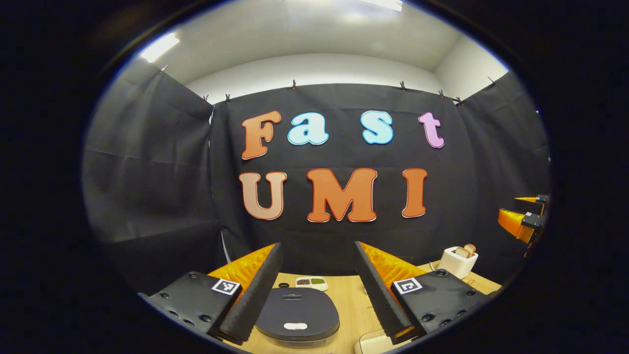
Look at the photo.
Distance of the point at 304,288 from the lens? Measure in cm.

around 37.2 centimetres

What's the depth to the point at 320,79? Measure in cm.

around 112.9 centimetres

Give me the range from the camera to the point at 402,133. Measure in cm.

around 74.9 centimetres

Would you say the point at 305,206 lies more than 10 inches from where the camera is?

yes

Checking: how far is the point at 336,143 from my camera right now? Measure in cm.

around 82.5 centimetres

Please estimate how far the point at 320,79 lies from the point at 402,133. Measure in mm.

around 920 millimetres

